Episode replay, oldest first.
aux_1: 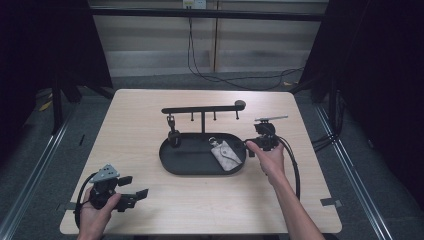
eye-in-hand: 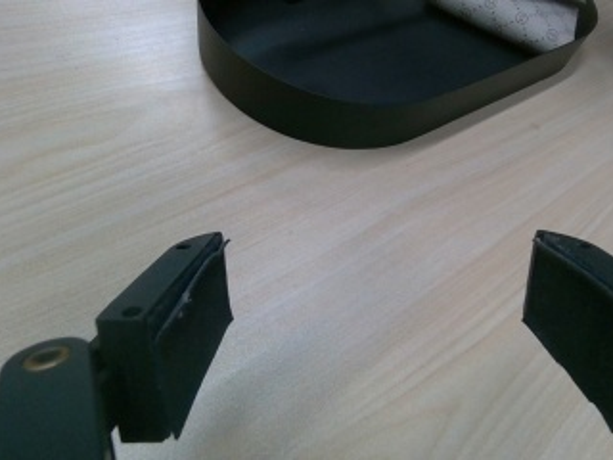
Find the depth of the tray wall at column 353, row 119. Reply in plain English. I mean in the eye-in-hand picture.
Judging by eye, the tray wall at column 353, row 119 is 19.0 centimetres from the camera.
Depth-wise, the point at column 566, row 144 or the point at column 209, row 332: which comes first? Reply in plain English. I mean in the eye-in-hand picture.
Of the point at column 566, row 144 and the point at column 209, row 332, the one in front from the camera's view is the point at column 209, row 332.
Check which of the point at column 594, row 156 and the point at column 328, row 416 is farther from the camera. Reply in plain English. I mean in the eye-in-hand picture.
Ranking the point at column 594, row 156 and the point at column 328, row 416 by depth, the farther comes out as the point at column 594, row 156.
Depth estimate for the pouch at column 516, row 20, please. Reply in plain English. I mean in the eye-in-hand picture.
From the lens, the pouch at column 516, row 20 is about 27.8 centimetres away.
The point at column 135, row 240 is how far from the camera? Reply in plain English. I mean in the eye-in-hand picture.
The estimated depth of the point at column 135, row 240 from the camera is 16.4 centimetres.
